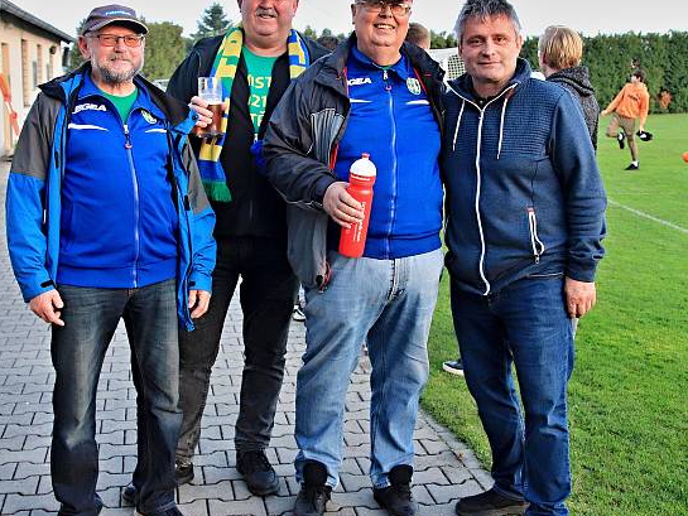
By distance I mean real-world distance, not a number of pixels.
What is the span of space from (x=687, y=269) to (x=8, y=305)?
664 centimetres

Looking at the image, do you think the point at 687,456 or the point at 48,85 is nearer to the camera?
the point at 48,85

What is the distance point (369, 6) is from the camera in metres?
3.50

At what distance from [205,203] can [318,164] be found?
52cm

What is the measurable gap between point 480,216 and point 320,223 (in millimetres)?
627

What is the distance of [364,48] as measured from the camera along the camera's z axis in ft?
11.8

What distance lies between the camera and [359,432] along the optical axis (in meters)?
4.95

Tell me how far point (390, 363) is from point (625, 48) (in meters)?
40.3

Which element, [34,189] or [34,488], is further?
[34,488]

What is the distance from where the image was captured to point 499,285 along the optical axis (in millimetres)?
3544

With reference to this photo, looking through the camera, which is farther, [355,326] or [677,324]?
[677,324]

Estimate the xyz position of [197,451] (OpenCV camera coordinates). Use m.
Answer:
(-0.76, 1.00, 4.62)

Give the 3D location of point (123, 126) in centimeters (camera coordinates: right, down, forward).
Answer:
(-83, -49, 333)

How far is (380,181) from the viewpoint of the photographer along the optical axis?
3518 millimetres

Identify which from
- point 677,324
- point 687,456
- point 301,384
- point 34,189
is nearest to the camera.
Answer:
point 34,189

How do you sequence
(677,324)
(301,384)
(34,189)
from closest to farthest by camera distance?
(34,189) → (301,384) → (677,324)

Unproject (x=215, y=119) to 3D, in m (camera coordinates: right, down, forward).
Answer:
(-0.53, -0.57, 3.70)

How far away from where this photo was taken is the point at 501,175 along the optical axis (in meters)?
3.48

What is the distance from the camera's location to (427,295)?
3.71m

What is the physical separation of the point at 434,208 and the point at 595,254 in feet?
2.11

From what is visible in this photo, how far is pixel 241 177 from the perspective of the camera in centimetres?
388

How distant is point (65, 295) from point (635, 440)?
10.1ft

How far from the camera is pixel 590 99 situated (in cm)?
479
